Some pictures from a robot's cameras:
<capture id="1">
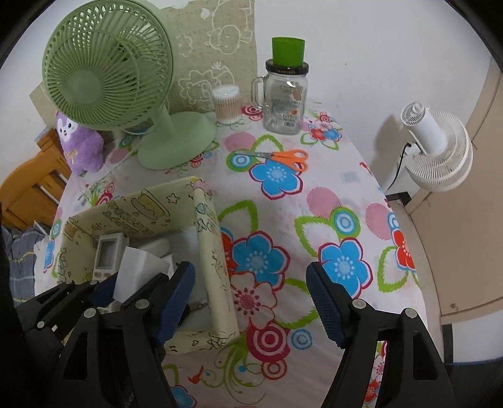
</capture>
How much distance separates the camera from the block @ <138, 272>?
12.0 cm
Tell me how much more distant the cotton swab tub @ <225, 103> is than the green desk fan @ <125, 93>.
17.6 cm
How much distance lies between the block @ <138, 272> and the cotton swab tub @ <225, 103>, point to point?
33.7 cm
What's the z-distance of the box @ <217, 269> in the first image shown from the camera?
14.4 cm
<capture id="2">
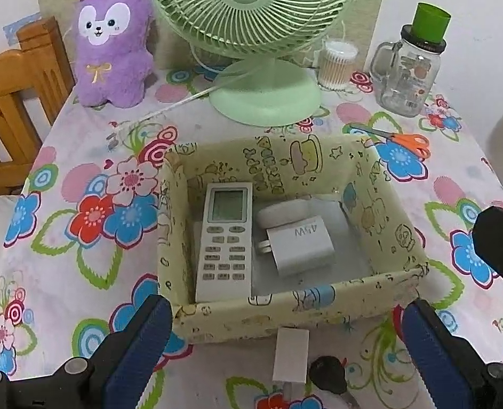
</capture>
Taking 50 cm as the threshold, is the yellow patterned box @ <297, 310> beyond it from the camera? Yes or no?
No
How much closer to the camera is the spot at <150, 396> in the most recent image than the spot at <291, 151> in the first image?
7.8 cm
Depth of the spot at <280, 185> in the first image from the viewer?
28.8 cm
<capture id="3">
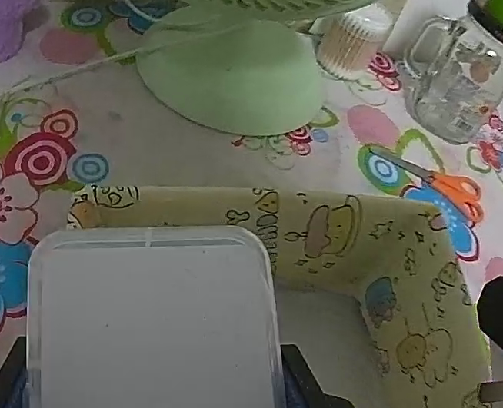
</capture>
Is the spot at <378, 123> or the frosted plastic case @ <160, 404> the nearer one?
The frosted plastic case @ <160, 404>
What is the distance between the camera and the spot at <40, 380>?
8.5 cm
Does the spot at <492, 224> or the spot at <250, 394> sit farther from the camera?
The spot at <492, 224>
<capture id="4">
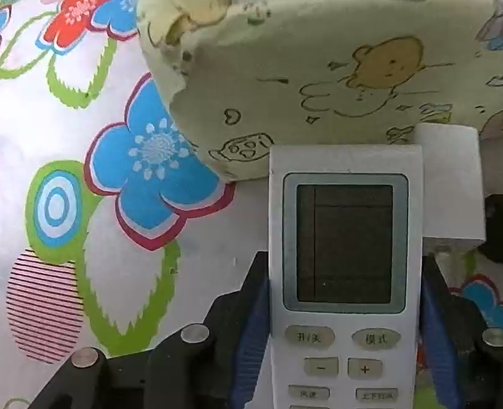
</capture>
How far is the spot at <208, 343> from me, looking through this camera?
7.6 cm
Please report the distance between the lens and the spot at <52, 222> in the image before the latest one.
28.8 cm
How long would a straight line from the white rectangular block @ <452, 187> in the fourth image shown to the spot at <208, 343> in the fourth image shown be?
9.7 cm
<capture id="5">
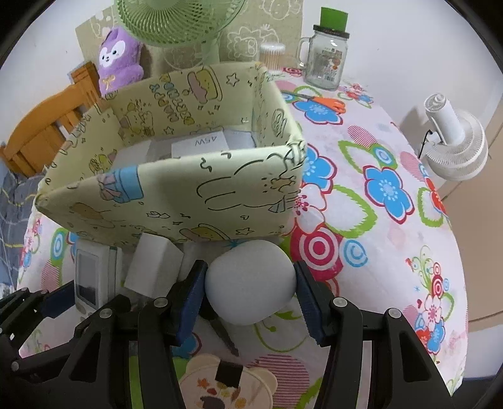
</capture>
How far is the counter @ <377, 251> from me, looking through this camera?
15.7 cm
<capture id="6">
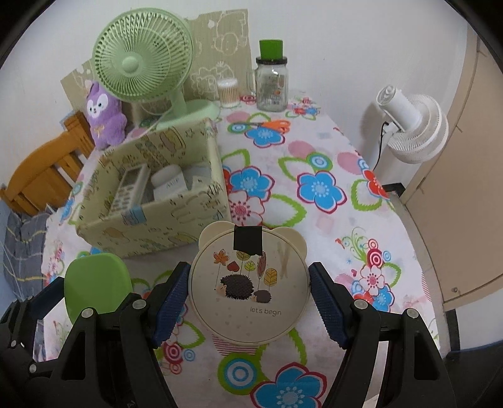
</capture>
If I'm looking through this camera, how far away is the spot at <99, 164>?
23.6 cm
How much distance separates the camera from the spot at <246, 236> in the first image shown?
25.1 cm
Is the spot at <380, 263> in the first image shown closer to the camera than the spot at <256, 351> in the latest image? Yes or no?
No
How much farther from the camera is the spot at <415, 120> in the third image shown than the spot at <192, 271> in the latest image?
35.4 cm
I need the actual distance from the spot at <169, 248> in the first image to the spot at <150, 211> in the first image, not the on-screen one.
5.1 cm
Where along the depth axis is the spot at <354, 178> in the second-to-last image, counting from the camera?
20.0 cm
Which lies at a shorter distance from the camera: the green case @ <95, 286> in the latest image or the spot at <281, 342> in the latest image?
The green case @ <95, 286> in the latest image
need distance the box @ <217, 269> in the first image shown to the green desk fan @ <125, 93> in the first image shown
21.9 cm
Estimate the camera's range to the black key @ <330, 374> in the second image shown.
25.6 cm
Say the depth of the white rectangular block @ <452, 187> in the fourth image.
11.9 cm
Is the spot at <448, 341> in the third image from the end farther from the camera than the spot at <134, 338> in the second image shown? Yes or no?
No
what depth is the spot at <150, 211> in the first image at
19.6 cm
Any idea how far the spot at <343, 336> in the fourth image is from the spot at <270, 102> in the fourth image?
6.8 cm
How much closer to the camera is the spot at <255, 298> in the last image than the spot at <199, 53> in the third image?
28.8 cm
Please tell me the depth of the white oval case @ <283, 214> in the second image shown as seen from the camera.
31.1 cm
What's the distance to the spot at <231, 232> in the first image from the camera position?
25.5 cm
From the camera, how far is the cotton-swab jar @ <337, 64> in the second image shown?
47.7 cm
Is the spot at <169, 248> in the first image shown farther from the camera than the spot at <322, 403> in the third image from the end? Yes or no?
Yes
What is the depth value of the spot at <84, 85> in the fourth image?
20.9 cm
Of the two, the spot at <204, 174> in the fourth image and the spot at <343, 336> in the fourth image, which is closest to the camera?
The spot at <343, 336> in the fourth image
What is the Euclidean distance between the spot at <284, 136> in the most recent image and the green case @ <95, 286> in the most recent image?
39.0 cm
